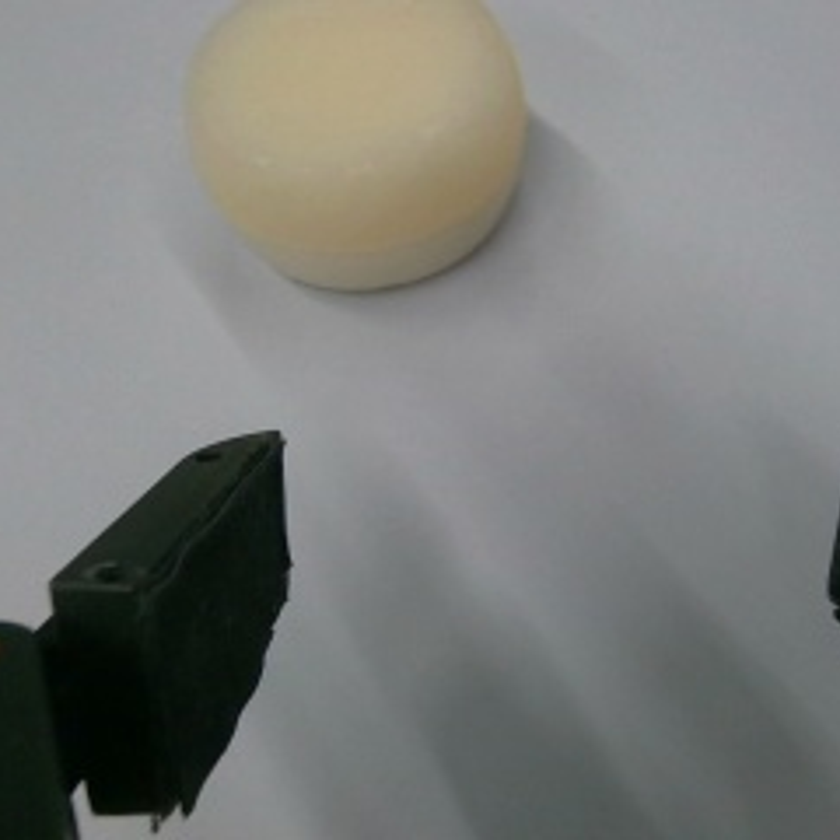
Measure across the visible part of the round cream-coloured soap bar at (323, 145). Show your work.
Actual size ≈ 6.2 cm
Edge pixels: (194, 145), (523, 145)
Size in the image = 523 − 194 = 329 px
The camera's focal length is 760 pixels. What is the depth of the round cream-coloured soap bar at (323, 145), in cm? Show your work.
Depth = focal length × actual size / size in the image = 760 × 6.2 / 329 = 14.3 cm
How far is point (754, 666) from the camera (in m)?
0.121
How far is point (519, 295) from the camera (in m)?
0.156
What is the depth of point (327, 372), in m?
0.151
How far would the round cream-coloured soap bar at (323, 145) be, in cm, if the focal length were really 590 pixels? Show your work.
Depth = focal length × actual size / size in the image = 590 × 6.2 / 329 = 11.1 cm
